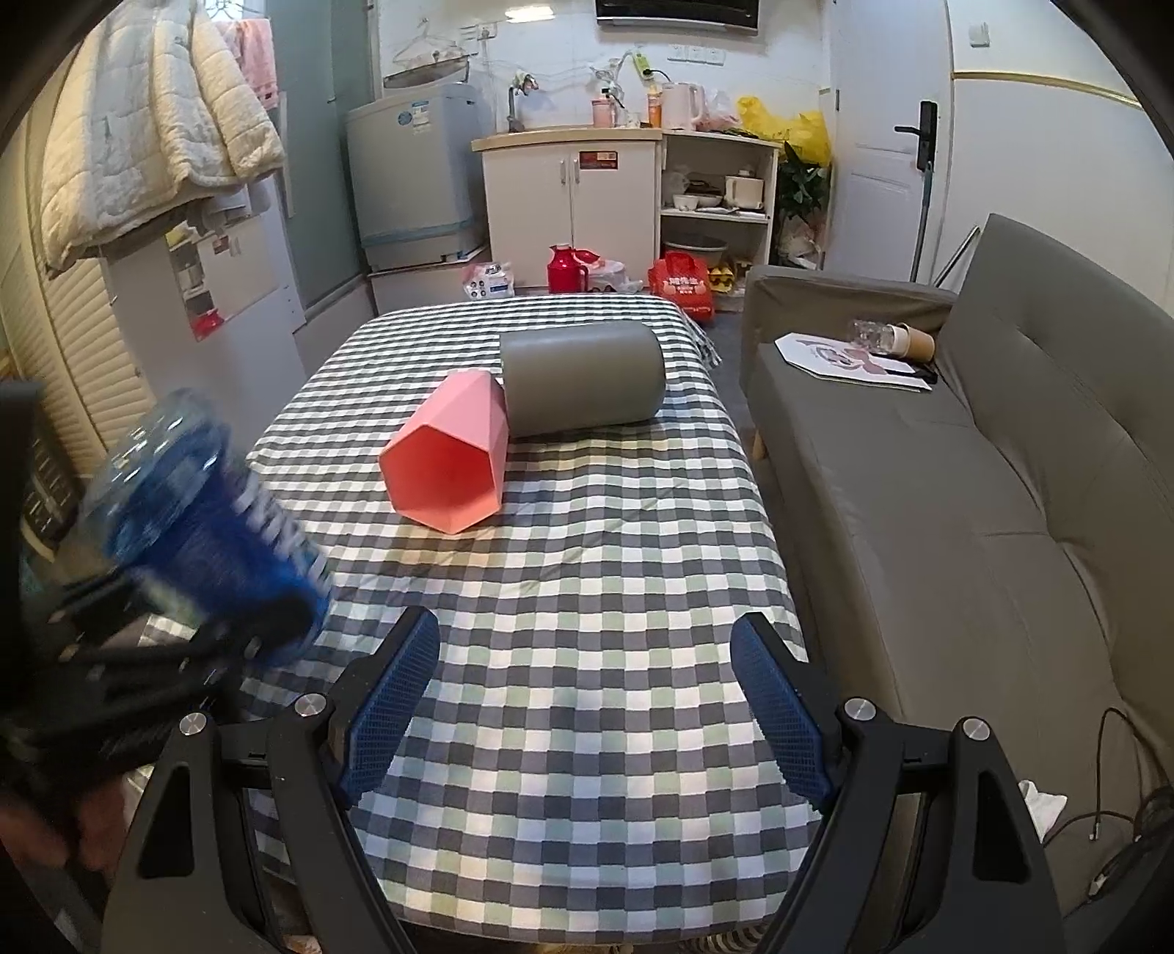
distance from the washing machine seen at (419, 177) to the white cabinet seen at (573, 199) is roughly 64.8 cm
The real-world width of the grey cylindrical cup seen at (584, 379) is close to 6.8 cm.
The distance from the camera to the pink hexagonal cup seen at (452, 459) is 22.3 cm.
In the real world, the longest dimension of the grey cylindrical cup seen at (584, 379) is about 10.2 cm.
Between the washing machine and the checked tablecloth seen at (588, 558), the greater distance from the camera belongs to the washing machine.
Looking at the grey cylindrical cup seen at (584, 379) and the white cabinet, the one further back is the white cabinet.
